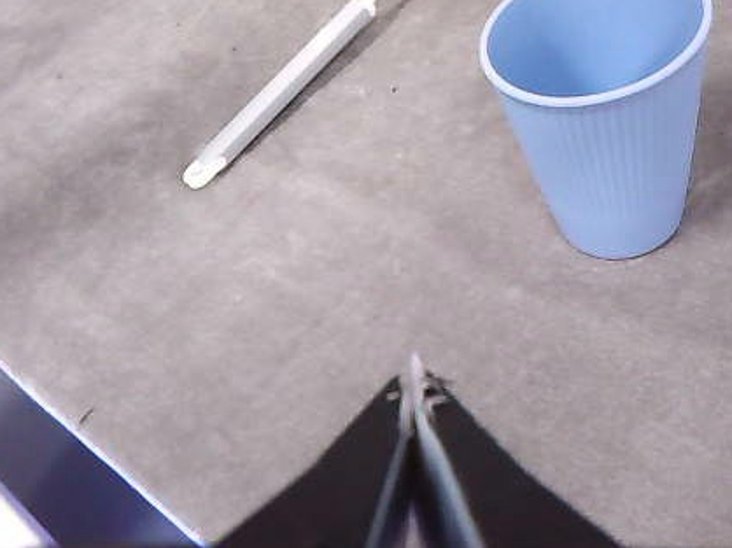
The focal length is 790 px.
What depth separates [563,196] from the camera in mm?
319

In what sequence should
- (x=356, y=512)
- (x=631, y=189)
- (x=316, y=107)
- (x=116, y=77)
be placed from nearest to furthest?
(x=356, y=512)
(x=631, y=189)
(x=316, y=107)
(x=116, y=77)

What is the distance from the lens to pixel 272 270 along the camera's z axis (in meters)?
0.410

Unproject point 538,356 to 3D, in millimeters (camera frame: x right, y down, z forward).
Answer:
(73, 35, 330)

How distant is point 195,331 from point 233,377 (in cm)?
4.0

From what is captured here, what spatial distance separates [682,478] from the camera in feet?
0.921

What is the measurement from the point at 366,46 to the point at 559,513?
44.8cm

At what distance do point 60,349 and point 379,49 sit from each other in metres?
0.255

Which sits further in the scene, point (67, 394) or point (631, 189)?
point (67, 394)

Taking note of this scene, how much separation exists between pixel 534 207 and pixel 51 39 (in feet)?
1.470

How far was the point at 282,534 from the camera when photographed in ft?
0.272

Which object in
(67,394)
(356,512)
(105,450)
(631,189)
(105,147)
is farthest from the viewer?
(105,147)

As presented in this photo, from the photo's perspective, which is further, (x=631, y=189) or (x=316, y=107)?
(x=316, y=107)

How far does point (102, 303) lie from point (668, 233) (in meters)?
0.293

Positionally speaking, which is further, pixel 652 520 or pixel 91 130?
pixel 91 130

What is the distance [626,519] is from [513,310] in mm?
101

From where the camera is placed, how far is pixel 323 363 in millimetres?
365

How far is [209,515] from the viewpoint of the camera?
339mm

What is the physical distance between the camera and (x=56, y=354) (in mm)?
426

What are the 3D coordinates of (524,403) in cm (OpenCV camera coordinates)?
(6.4, 5.3, 31.9)

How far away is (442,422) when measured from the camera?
11.1 cm

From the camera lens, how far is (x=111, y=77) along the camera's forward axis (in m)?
0.575

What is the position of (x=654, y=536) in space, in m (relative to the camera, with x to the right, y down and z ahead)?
(0.100, 0.091, 0.273)
